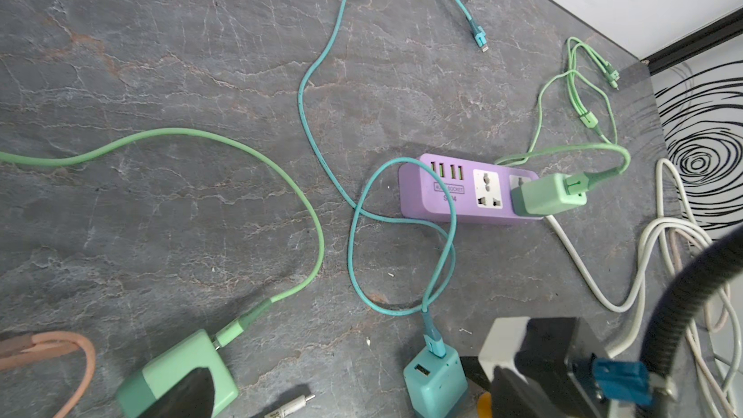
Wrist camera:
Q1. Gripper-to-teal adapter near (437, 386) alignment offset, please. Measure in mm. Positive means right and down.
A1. 62, 112

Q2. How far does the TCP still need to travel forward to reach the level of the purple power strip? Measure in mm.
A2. 196

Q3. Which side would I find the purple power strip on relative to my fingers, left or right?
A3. right

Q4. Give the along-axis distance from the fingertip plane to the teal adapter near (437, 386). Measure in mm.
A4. 74

